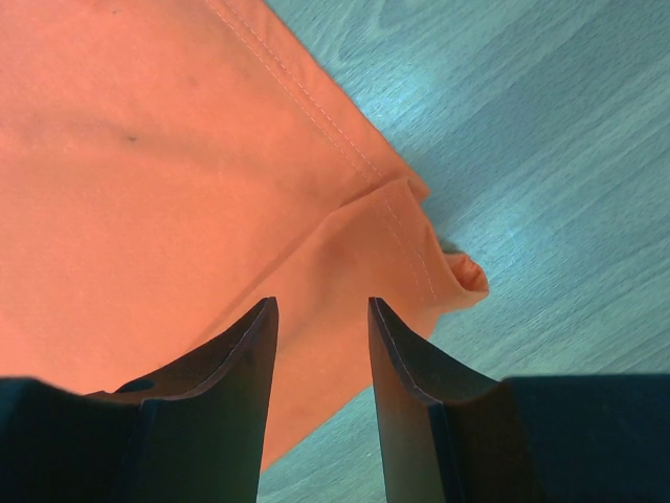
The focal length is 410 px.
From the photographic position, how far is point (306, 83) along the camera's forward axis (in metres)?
0.188

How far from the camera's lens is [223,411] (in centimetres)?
8.1

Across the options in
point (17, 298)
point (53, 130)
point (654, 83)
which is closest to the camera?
point (654, 83)

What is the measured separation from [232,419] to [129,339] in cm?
16.5

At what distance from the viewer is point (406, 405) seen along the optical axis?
0.069m

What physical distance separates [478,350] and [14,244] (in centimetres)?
25.2

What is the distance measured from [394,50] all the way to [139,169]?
0.135 m

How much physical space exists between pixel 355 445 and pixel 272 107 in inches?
7.27

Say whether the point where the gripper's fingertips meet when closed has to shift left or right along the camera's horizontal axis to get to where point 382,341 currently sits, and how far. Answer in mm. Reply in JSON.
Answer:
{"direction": "right", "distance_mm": 18}

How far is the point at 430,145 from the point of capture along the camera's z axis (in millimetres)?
190

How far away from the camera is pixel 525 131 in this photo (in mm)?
185

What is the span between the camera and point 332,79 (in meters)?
0.187

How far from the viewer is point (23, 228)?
21.6 cm

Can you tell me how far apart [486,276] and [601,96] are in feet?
0.307

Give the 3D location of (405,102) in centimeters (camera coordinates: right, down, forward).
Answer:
(3.1, -6.9, 18.6)

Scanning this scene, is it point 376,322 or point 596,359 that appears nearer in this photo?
point 376,322

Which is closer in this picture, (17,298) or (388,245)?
(388,245)

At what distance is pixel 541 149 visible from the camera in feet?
0.610

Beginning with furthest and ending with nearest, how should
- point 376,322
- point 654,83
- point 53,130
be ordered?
point 53,130 → point 654,83 → point 376,322

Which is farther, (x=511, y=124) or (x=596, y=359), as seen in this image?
(x=596, y=359)

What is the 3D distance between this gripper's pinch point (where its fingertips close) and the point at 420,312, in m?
0.076

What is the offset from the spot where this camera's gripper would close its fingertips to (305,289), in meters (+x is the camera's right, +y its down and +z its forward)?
(-0.011, -0.001, 0.062)

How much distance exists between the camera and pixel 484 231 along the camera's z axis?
197mm

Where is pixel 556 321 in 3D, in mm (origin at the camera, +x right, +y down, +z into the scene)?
(109, 34, 203)

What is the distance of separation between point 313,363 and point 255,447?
0.356 feet

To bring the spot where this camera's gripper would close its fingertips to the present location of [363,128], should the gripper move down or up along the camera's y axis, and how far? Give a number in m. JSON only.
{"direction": "up", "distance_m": 0.078}

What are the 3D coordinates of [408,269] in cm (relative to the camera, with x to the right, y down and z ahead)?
(3.5, 0.8, 20.4)
